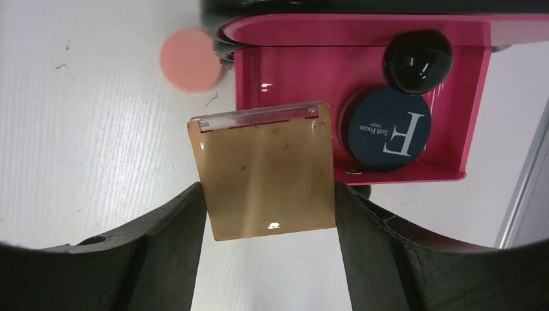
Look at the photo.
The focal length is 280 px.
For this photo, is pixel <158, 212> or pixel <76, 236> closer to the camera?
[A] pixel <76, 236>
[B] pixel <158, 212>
B

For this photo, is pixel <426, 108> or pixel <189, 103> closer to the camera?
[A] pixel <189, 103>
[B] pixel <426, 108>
B

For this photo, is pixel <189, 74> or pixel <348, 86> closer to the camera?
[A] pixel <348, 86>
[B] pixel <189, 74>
A

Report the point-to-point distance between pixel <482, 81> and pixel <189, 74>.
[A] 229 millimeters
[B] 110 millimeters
A

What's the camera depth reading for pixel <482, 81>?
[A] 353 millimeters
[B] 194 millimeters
B

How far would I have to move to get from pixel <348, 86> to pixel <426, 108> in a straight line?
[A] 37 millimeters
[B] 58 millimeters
B

